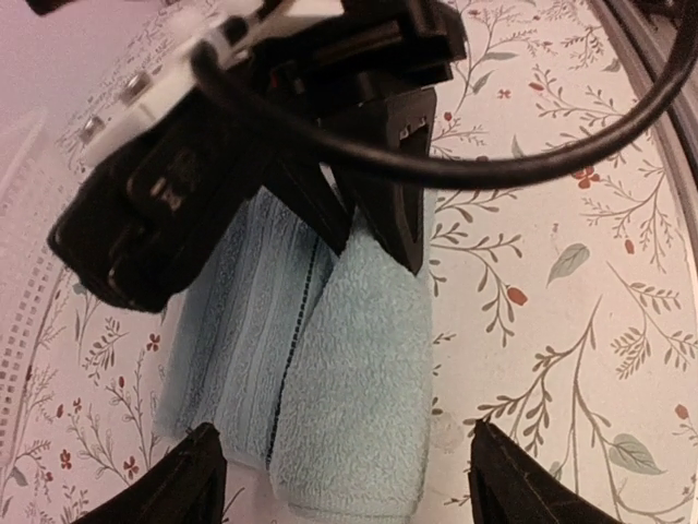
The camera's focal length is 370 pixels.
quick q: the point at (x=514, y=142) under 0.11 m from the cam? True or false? False
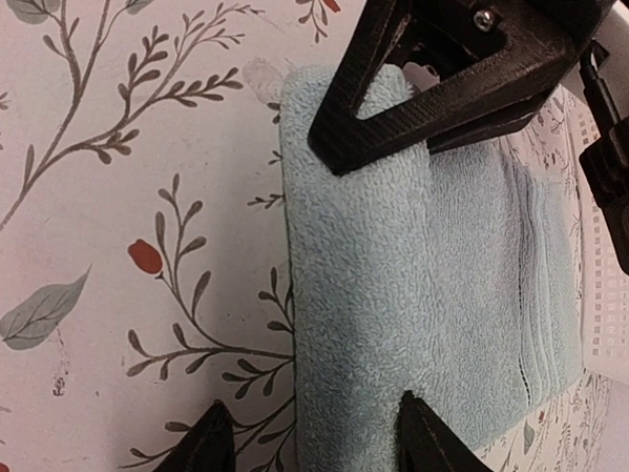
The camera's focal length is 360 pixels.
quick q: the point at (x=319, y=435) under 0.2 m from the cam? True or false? True
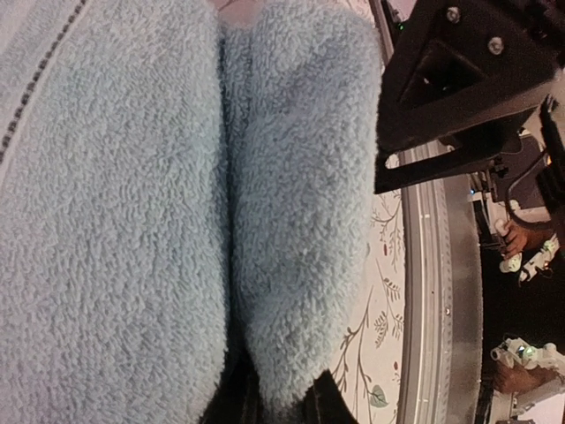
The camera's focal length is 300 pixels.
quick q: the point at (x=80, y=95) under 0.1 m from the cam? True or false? True
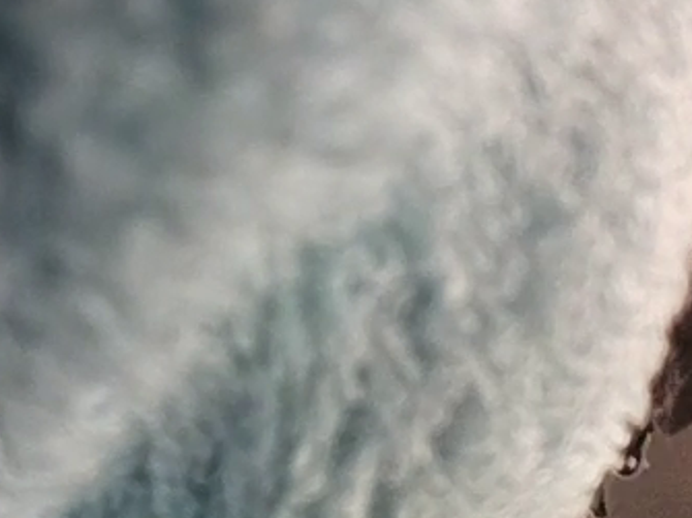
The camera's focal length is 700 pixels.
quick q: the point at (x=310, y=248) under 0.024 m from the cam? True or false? False
